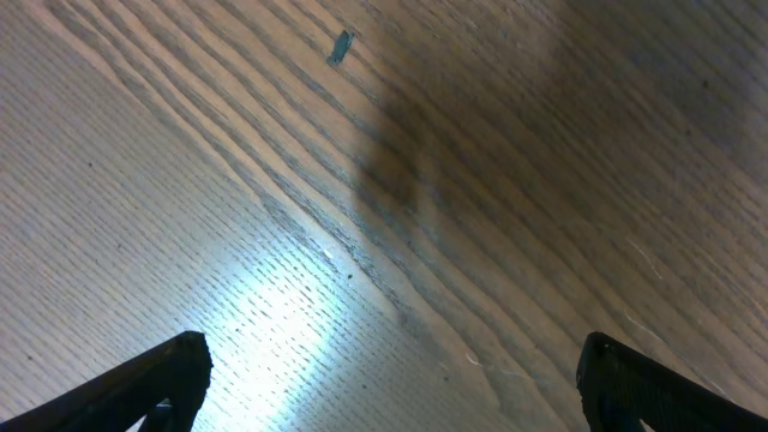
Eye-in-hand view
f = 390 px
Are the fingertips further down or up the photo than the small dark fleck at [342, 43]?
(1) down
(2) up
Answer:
1
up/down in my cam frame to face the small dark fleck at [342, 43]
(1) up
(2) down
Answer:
1
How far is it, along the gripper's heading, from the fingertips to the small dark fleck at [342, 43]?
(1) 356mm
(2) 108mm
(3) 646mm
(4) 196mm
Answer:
2
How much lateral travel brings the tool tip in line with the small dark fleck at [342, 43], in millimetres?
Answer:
Left: 18mm
